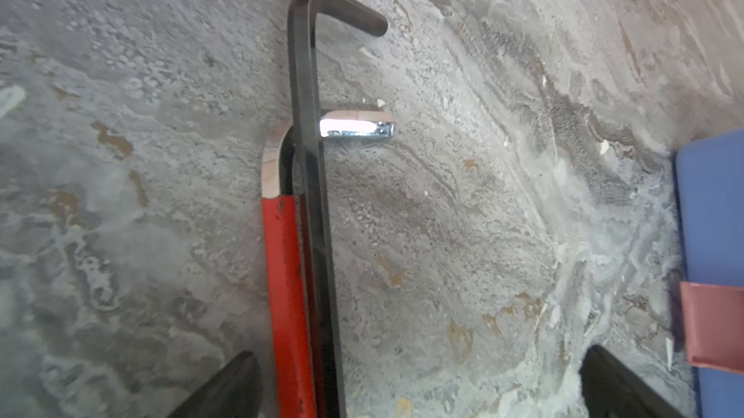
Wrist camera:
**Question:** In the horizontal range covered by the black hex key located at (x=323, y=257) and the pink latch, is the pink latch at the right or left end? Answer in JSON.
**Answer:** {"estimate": "right"}

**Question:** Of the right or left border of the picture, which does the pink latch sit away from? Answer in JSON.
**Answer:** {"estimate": "left"}

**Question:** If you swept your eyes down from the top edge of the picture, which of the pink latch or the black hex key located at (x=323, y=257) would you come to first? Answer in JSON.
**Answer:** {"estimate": "the black hex key"}

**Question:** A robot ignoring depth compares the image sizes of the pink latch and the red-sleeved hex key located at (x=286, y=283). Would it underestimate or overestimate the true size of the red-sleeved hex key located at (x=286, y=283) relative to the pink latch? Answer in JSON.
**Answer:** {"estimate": "overestimate"}

